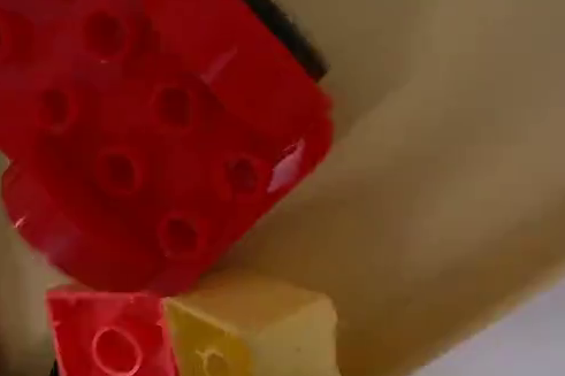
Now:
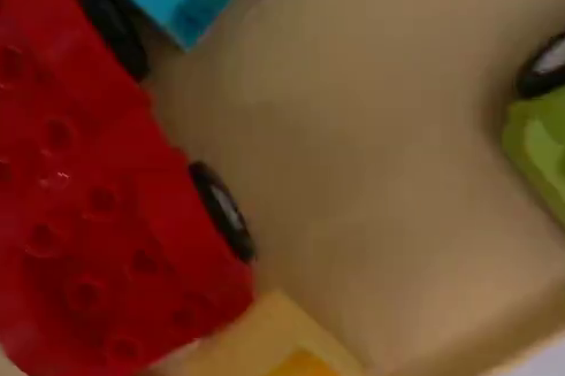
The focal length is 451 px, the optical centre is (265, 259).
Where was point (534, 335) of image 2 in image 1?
out of view
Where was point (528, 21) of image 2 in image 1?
out of view
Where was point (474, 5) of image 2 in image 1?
out of view
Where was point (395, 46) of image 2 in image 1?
out of view
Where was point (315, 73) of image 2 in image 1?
out of view
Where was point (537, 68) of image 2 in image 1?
out of view
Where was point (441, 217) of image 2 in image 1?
out of view
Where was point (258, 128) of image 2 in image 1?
out of view
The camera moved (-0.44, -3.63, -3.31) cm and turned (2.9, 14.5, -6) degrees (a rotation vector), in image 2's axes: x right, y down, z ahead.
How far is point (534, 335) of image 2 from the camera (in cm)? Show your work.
In image 1: out of view, so can't triangulate
Depth by eye ≈ 13.0 cm
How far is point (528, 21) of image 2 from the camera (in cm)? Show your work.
In image 1: out of view, so can't triangulate
Depth by eye ≈ 11.2 cm
